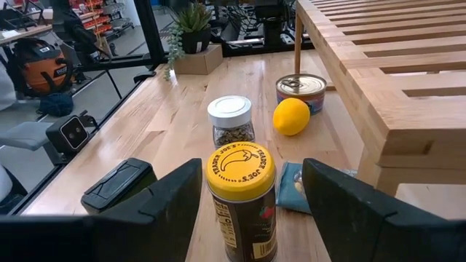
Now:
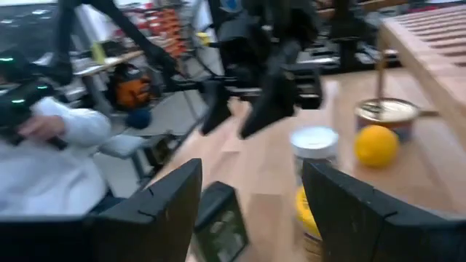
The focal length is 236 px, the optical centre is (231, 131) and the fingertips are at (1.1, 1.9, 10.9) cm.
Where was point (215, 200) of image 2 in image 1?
[127, 178]
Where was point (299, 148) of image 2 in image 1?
[217, 118]
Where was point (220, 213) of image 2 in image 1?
[133, 191]
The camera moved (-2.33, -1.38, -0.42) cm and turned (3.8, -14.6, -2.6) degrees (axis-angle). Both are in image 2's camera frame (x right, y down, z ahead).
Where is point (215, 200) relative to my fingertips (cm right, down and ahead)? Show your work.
Match in image 1: (127, 178)
Lens distortion: small
Corrected for the turn = (127, 178) rotated by (-3.8, 14.6, 2.6) degrees = (190, 187)
Shift in x = 190 - 215 = -25 px
Pixels from centre = 190 - 231 = -41 px
Depth = (focal length * move right - pixels from centre * move ahead) / shift = (236 * (-2.33) - (-41) * (-0.42)) / (-25) = (-549.88 - 17.22) / (-25) = -567.1 / (-25) = 22.7 cm
Right of the camera = (x - centre x) * depth / focal length = (215 - 231) * 22.7 / 236 = -1.5 cm
Down from the camera = (y - centre y) * depth / focal length = (200 - 131) * 22.7 / 236 = 6.6 cm
Offset = (right, down, depth) - fingertips = (-1.5, 6.6, 22.7) - (1.1, 1.9, 10.9) = (-2.6, 4.7, 11.8) cm
Is that point where the fingertips would close? no
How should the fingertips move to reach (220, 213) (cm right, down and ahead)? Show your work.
Match in image 1: (133, 191)
Lens distortion: small
Corrected for the turn = (133, 191) rotated by (-3.8, 14.6, 2.6) degrees = (194, 200)
Shift in x = 194 - 220 = -26 px
Pixels from centre = 194 - 231 = -37 px
Depth = (focal length * move right - pixels from centre * move ahead) / shift = (236 * (-2.33) - (-37) * (-0.42)) / (-26) = (-549.88 - 15.54) / (-26) = -565.42 / (-26) = 21.7 cm
Right of the camera = (x - centre x) * depth / focal length = (220 - 231) * 21.7 / 236 = -1.0 cm
Down from the camera = (y - centre y) * depth / focal length = (213 - 131) * 21.7 / 236 = 7.5 cm
Offset = (right, down, depth) - fingertips = (-1.0, 7.5, 21.7) - (1.1, 1.9, 10.9) = (-2.1, 5.6, 10.8) cm
Is that point where the fingertips would close? no
